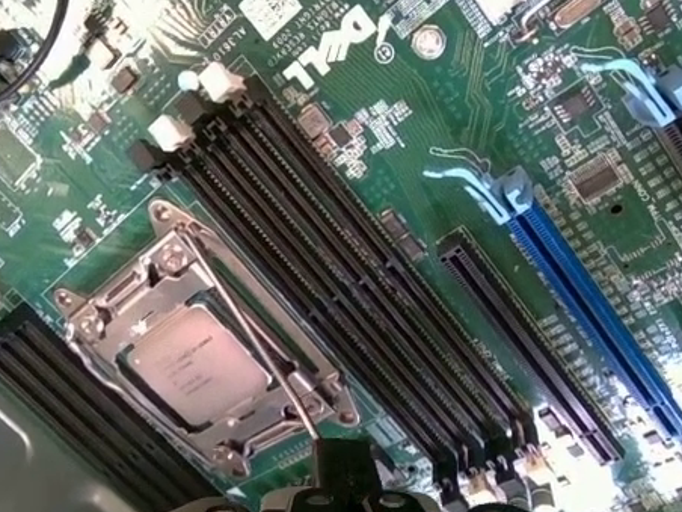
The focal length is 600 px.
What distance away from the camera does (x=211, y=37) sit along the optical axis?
0.540 ft

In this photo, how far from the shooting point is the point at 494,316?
0.176 metres

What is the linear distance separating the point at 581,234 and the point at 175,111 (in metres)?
0.122

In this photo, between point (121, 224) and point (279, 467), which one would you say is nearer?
point (121, 224)

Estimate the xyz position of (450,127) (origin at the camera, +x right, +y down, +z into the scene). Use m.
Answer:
(0.029, -0.034, 0.165)

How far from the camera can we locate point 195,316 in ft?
0.639

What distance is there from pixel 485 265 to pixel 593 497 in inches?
4.00

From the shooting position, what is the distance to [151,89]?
0.173 meters

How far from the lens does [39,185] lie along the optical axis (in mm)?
193

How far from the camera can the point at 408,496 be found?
4.46 inches

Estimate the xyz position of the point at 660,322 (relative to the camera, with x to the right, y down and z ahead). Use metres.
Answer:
(0.094, 0.020, 0.180)

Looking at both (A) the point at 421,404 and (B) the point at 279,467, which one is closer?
(A) the point at 421,404

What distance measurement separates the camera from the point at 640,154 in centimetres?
16.1

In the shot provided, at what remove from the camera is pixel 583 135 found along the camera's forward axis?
0.161m

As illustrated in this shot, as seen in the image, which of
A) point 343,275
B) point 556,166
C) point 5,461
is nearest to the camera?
point 556,166

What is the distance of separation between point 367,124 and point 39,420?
189 millimetres

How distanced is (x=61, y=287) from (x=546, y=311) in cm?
16.7
